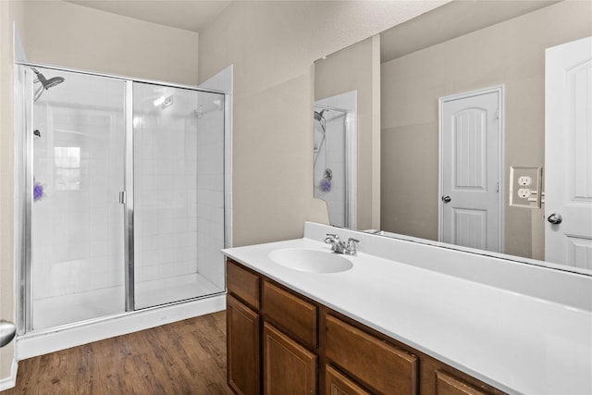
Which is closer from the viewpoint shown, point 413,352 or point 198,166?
point 413,352

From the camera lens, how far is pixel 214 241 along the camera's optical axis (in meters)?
3.32

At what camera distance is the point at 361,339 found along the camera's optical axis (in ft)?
3.30

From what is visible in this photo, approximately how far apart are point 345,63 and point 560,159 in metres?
1.17

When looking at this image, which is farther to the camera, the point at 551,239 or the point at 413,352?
the point at 551,239

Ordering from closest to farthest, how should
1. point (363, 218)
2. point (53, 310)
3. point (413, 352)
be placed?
1. point (413, 352)
2. point (363, 218)
3. point (53, 310)

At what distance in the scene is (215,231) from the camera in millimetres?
3295

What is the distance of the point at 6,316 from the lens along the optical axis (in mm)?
1938

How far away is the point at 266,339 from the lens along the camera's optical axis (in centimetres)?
147

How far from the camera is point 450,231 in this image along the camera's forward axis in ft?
4.67

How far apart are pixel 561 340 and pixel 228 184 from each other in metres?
2.62

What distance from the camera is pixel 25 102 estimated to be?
2.45 m

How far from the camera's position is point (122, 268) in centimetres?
325

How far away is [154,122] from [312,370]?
2832 mm

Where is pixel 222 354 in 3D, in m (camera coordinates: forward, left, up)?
(2.31, 0.49, -1.04)

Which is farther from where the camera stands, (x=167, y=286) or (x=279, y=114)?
(x=167, y=286)

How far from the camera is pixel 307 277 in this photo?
4.45ft

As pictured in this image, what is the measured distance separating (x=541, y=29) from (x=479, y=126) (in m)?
0.34

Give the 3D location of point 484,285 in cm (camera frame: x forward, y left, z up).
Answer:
(124, -67, -31)

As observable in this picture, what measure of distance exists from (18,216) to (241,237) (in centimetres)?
153

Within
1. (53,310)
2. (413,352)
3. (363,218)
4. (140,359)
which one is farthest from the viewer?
(53,310)

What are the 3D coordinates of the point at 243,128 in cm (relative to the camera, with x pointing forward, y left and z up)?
(287, 43, 57)

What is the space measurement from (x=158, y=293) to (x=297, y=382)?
224 cm
